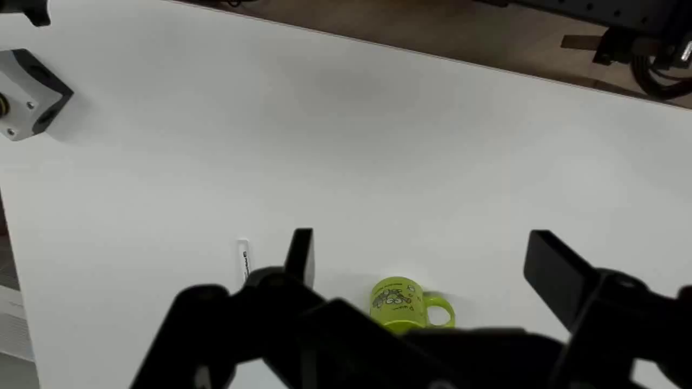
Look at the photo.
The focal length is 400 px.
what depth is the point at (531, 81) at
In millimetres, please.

475mm

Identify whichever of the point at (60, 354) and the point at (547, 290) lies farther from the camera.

the point at (60, 354)

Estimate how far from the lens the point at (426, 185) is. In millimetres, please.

538mm

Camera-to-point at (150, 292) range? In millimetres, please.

648mm

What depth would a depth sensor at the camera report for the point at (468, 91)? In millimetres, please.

484mm

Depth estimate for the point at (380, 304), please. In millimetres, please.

561mm

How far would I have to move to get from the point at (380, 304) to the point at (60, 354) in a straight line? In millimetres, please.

610mm

